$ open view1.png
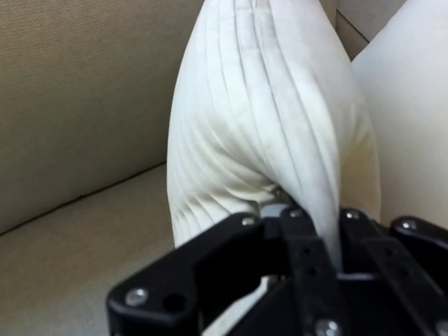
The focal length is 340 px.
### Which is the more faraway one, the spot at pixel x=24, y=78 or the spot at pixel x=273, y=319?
spot at pixel x=24, y=78

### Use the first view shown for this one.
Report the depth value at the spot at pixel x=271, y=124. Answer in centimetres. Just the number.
13.4

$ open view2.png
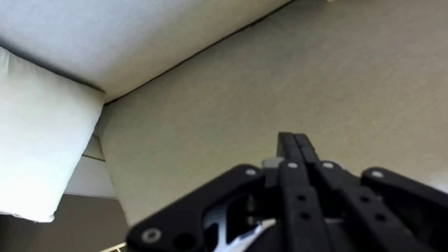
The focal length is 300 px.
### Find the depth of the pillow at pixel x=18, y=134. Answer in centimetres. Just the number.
47.7

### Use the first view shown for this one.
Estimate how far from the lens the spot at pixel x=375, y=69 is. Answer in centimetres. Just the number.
36.3

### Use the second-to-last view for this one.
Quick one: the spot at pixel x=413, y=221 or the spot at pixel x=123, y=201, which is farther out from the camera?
spot at pixel x=123, y=201

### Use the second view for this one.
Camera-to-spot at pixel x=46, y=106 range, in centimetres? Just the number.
50.5

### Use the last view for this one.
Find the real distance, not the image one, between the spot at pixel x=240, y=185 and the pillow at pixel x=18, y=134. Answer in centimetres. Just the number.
48.9

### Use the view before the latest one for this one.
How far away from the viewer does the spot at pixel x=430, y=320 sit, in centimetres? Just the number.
6.9

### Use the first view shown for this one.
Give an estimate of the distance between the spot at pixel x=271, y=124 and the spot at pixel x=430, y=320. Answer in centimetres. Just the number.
8.4

